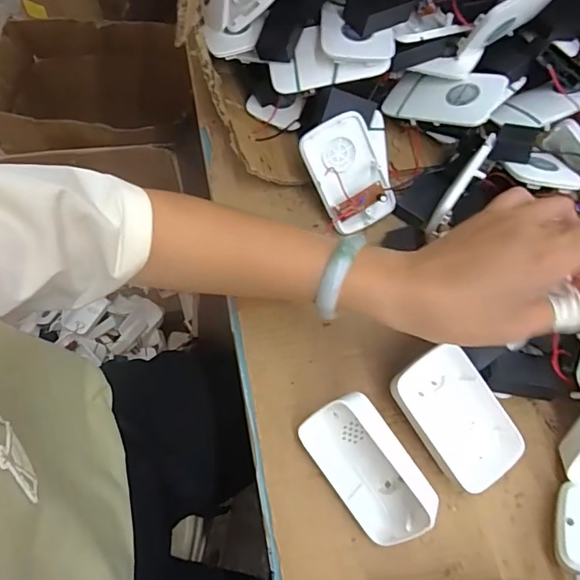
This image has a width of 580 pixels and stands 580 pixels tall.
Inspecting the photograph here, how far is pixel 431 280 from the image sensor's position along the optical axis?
0.290m

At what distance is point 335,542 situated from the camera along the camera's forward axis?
0.349 meters

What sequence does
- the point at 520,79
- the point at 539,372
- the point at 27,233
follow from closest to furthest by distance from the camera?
the point at 27,233, the point at 539,372, the point at 520,79

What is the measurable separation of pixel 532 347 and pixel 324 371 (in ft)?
0.536

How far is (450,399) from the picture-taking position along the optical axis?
0.369 metres

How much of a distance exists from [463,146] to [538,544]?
0.313 meters

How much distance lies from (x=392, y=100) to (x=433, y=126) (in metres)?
0.048

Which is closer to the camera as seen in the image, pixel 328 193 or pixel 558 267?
pixel 558 267

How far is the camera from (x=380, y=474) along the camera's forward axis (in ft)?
1.160

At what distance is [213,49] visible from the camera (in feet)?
1.296

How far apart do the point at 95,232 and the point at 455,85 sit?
1.078 feet

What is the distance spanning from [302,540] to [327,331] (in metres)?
0.154

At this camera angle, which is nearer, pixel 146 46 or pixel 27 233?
pixel 27 233

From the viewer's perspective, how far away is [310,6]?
39.5cm

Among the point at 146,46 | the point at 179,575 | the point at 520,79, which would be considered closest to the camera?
the point at 520,79

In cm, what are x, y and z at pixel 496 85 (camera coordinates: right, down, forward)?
(17.1, -17.1, 41.4)

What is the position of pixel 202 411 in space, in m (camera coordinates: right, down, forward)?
(-0.108, 0.149, 0.590)

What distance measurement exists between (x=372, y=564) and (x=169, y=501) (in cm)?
30.5

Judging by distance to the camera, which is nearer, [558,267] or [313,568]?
[558,267]

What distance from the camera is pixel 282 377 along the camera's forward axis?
0.388 metres

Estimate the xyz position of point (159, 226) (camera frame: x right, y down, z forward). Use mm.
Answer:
(-89, -44, 320)

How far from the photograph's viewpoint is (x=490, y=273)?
28.0cm

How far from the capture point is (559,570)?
13.84 inches
